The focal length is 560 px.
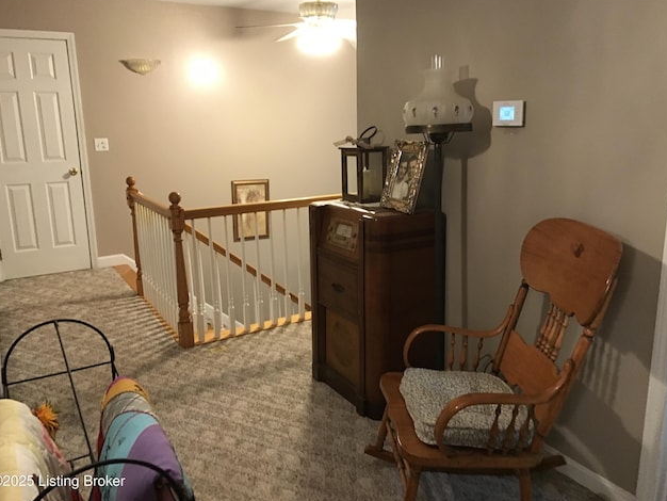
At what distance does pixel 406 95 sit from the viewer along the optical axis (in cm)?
268

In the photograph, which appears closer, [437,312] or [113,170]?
[437,312]

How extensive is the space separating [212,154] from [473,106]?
3634 mm

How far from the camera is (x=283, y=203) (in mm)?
3590

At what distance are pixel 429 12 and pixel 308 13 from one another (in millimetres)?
2034

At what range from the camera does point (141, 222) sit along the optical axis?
4185 millimetres

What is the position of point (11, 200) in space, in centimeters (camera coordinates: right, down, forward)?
(-272, -42, 474)

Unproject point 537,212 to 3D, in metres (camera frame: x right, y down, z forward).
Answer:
(0.77, -0.14, 2.12)

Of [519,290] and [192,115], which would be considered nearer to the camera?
[519,290]

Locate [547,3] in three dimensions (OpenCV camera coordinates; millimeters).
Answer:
(744, -859, 1958)

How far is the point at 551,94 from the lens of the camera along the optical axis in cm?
199

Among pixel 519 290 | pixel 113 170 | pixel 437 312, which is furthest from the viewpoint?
pixel 113 170

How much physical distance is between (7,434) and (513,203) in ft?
5.98

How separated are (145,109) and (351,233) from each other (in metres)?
3.34

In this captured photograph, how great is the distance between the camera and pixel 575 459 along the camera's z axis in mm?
2092

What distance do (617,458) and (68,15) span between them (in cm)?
498

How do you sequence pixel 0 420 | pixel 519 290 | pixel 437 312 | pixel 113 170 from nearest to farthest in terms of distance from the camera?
pixel 0 420, pixel 519 290, pixel 437 312, pixel 113 170

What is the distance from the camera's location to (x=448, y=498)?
2.01 metres

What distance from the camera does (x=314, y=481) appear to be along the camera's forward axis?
2.12m

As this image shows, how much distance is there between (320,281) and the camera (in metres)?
2.80

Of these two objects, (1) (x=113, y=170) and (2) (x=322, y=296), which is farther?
(1) (x=113, y=170)

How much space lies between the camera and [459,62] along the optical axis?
92.9 inches

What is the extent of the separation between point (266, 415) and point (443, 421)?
1216mm
